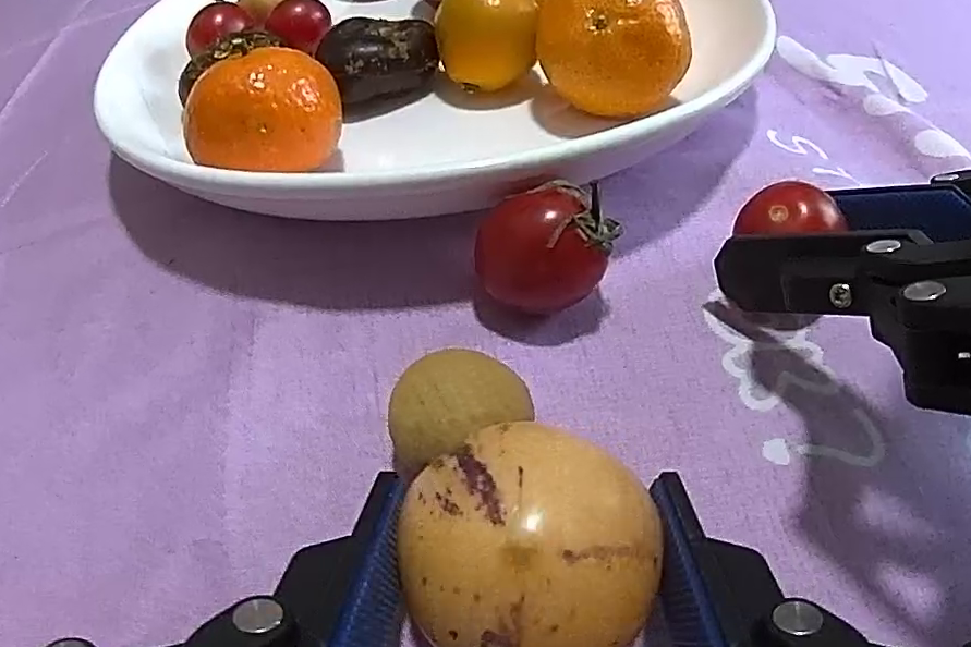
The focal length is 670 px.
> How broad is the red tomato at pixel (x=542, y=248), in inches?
The red tomato at pixel (x=542, y=248): about 1.3 in.
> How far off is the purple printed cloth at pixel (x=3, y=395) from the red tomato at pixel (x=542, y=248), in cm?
Roughly 16.1 cm in a straight line.
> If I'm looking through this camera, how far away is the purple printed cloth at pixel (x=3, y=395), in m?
0.151 m from the camera.
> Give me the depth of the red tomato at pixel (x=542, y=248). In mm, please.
About 147 mm.
